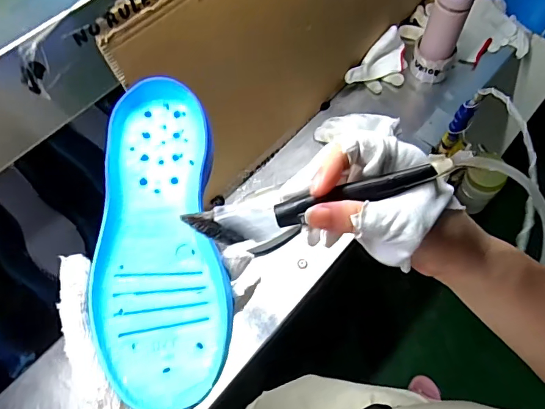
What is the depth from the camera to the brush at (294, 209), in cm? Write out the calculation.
Opposite edges: (188, 224), (452, 167)
Physical size across the line of sight ≈ 16.7 cm
Size in pixels = √((452 − 188)² + (224 − 167)²) = 270 px
Focal length ≈ 430 px
Distance = focal length × physical size / size in pixels = 430 × 16.7 / 270 = 26.6 cm
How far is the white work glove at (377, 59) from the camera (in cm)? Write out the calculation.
Opposite edges: (398, 27), (345, 82)
Physical size across the line of sight ≈ 15.5 cm
Size in pixels = √((398 − 345)² + (82 − 27)²) = 76 px
Distance = focal length × physical size / size in pixels = 430 × 15.5 / 76 = 87.7 cm
